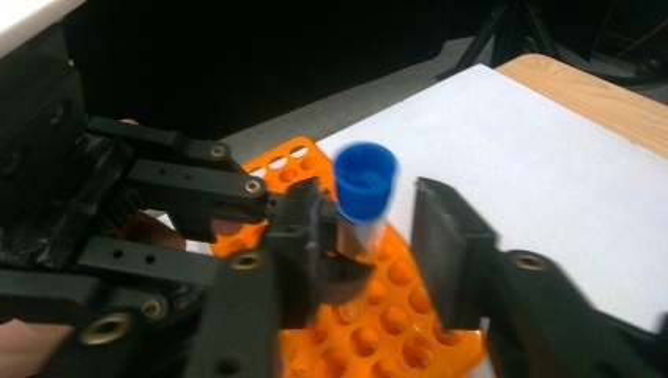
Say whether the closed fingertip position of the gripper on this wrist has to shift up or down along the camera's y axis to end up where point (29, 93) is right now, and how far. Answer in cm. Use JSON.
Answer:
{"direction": "up", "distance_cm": 3.6}

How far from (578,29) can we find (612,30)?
9.3cm

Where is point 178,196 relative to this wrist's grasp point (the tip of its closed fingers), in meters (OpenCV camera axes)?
(-0.071, -0.004, 0.025)

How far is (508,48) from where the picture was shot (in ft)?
4.379

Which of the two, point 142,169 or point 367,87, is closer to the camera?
point 142,169

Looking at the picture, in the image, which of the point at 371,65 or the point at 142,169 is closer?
the point at 142,169

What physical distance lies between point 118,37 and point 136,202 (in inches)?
38.70

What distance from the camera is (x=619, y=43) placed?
1144 mm

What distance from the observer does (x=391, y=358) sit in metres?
0.196

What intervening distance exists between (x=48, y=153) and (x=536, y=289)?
14.6 centimetres

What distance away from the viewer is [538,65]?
1.513ft

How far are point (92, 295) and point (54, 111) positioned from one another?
0.207ft

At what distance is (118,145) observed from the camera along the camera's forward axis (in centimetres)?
13.4

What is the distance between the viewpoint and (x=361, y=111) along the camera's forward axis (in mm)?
1301

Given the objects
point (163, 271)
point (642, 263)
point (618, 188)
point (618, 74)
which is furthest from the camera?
point (618, 74)

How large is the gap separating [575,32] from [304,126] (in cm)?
101.2

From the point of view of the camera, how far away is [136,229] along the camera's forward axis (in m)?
0.145

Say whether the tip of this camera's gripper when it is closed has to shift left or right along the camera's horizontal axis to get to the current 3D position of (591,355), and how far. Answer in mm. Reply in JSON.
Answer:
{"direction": "right", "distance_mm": 27}

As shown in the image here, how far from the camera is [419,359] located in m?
0.198

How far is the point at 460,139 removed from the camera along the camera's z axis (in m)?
0.370

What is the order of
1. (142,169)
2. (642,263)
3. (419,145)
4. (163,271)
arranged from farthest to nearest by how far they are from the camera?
(419,145) → (642,263) → (142,169) → (163,271)

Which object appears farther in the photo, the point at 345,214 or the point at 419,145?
the point at 419,145

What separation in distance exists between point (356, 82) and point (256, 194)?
125.7 centimetres

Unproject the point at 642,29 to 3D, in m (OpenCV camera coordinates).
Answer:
(0.984, -0.510, 1.089)

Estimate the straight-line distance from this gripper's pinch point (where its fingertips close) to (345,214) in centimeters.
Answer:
0.6

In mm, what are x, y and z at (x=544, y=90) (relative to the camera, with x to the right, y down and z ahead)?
(263, -123, 425)

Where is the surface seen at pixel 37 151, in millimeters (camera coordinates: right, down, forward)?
(-95, -12, 109)
